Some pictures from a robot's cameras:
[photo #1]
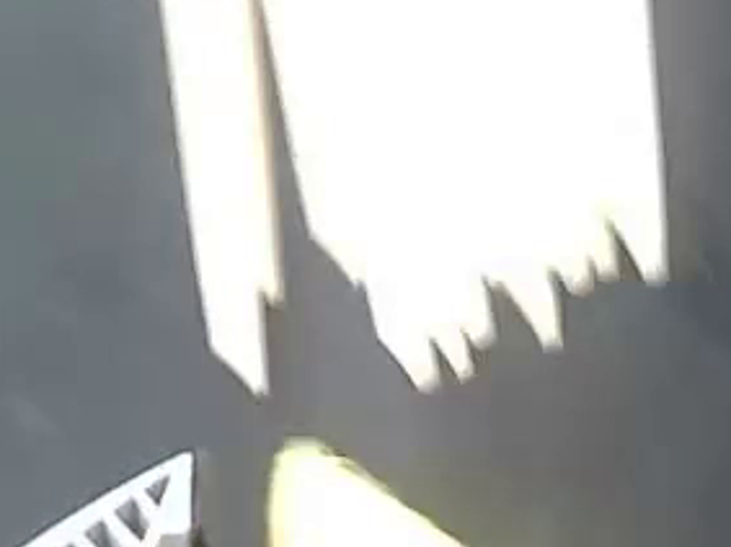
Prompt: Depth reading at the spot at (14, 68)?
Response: The depth is 291 millimetres.

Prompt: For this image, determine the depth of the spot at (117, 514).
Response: 120 millimetres from the camera.

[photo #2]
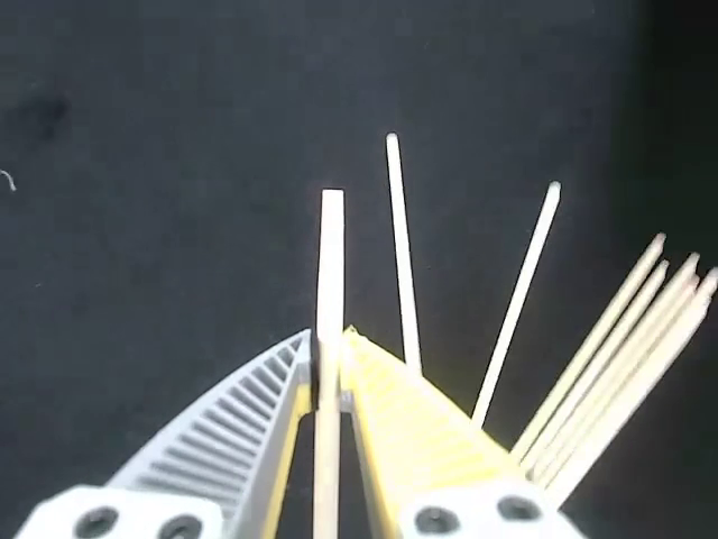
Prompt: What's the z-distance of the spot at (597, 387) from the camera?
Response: 249 millimetres.

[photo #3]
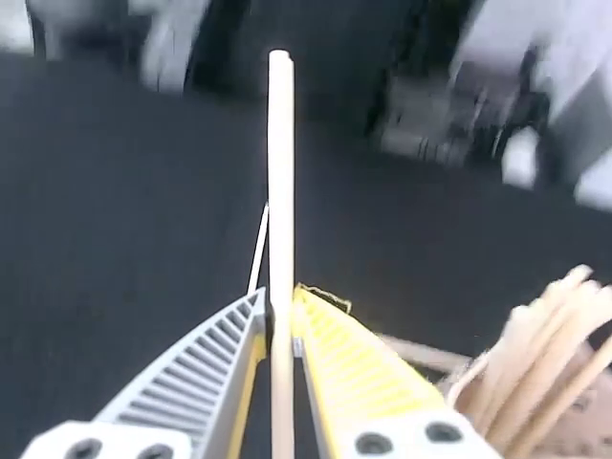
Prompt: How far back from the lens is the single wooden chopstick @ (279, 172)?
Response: Depth: 131 millimetres.

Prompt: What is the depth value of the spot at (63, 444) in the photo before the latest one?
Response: The spot at (63, 444) in the photo before the latest one sits about 224 millimetres away.

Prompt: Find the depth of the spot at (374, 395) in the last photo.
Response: I'd say 87 millimetres.

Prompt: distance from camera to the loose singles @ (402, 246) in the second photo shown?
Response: Depth: 245 millimetres.

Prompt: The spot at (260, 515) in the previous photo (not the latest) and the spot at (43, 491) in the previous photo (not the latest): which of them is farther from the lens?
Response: The spot at (43, 491) in the previous photo (not the latest) is deeper.

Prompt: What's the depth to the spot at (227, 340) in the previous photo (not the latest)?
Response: Somewhere near 233 millimetres.

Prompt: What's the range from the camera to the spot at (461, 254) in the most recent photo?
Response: Approximately 411 millimetres.

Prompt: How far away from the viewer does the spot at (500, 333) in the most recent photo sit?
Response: The spot at (500, 333) in the most recent photo sits about 372 millimetres away.

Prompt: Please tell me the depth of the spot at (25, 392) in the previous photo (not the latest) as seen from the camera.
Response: The camera is 223 millimetres from the spot at (25, 392) in the previous photo (not the latest).

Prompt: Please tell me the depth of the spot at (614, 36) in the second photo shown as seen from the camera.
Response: About 262 millimetres from the camera.

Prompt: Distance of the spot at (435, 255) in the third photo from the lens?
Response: That's 405 millimetres.

